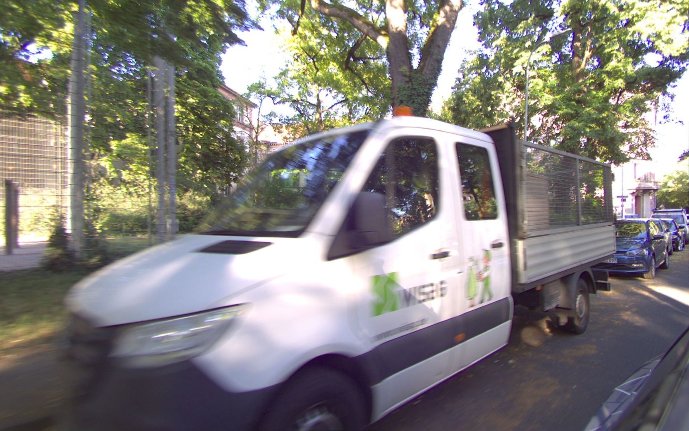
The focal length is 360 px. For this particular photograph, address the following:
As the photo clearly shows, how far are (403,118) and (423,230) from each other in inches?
30.8

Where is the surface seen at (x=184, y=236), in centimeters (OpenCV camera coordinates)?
(-112, 17, 257)

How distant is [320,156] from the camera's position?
2.39 meters

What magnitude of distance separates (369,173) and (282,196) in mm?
578

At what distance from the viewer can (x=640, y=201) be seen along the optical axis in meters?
45.4

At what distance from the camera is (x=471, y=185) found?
294 centimetres

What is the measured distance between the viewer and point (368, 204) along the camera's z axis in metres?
1.95

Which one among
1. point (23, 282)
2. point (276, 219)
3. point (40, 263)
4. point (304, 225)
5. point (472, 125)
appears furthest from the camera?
point (40, 263)

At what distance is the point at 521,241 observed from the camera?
3384mm

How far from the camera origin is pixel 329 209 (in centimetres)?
203

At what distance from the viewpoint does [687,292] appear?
22.1 feet

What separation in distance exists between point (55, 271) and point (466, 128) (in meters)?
7.06

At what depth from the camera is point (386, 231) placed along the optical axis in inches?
109

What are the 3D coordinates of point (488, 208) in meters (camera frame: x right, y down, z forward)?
(1.41, -0.03, 3.37)

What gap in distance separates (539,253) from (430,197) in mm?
1631

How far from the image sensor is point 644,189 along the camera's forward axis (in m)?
44.7

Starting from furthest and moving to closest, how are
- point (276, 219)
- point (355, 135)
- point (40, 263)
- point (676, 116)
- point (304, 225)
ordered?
point (676, 116) → point (40, 263) → point (355, 135) → point (276, 219) → point (304, 225)

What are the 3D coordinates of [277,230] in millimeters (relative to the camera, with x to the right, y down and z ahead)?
(-361, 102, 2056)

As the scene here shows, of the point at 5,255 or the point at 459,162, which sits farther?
the point at 5,255

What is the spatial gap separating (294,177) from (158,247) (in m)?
1.09

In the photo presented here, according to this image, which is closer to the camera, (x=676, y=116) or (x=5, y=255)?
(x=5, y=255)

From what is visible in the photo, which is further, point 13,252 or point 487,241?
point 13,252

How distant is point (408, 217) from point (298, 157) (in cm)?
93
